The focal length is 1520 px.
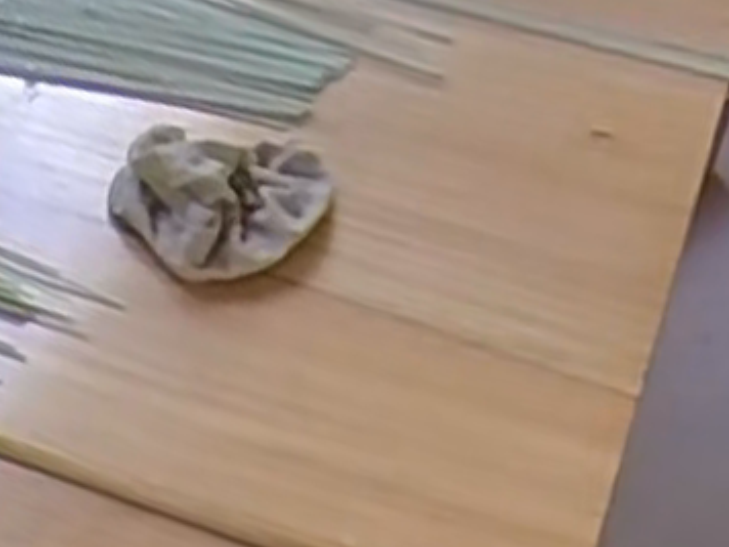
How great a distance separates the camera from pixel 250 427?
0.56 metres

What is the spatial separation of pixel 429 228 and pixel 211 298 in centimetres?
10.2

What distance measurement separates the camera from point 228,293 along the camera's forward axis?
60.8 centimetres

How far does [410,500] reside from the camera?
1.782 ft

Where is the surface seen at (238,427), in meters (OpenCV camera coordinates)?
(-0.046, 0.057, 0.560)

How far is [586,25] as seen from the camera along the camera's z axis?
76.5 centimetres

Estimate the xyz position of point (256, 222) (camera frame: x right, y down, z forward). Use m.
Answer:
(-0.044, -0.021, 0.625)

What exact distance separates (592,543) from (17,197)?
0.28 metres

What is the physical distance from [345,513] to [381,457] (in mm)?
29

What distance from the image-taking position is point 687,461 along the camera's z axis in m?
1.27

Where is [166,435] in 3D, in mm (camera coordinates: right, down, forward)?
(-72, 59, 554)

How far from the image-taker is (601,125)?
0.71 metres

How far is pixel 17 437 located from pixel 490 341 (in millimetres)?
188

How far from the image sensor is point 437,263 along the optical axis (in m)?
0.64

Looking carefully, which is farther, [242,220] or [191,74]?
[191,74]

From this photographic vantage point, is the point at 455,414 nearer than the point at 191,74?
Yes

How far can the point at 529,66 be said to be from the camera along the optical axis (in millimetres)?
742

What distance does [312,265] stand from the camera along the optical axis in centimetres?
62.3

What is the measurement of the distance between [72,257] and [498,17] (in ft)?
0.86

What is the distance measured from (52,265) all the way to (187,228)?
0.06 m
